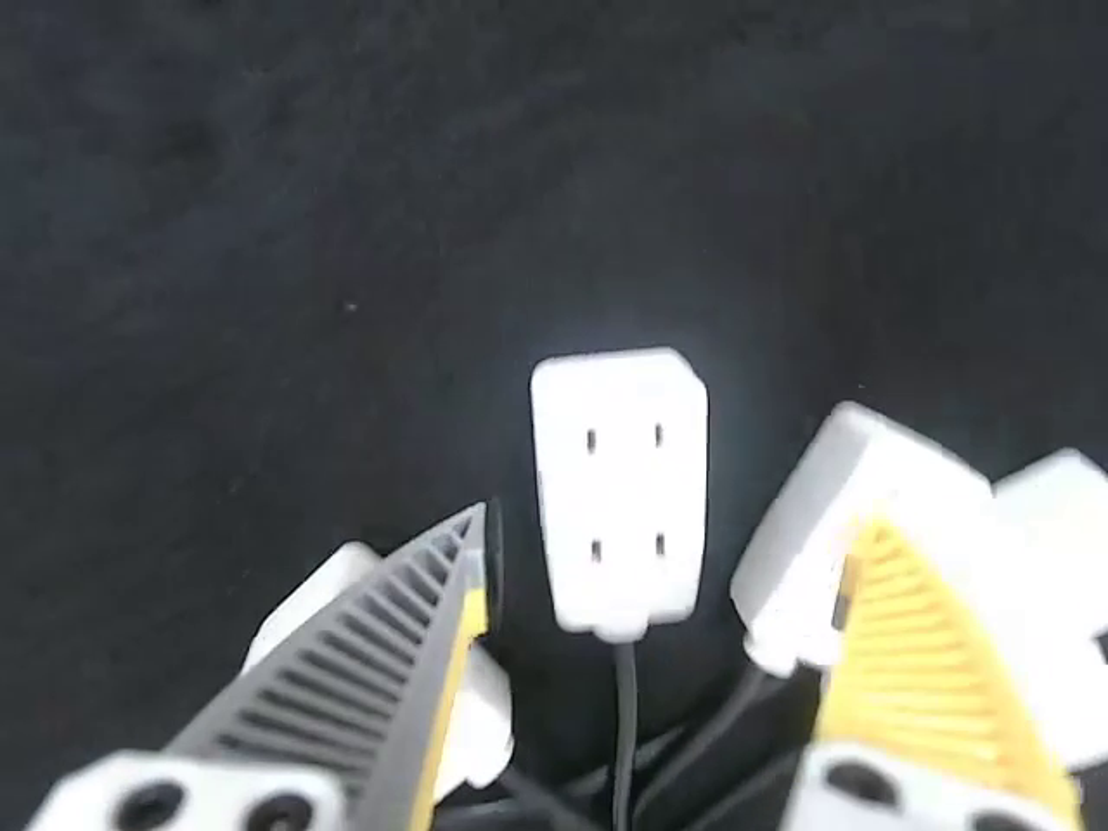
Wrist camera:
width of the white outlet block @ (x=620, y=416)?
Approx. 1.2 in.
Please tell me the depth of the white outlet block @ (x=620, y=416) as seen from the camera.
Approx. 5.4 in.
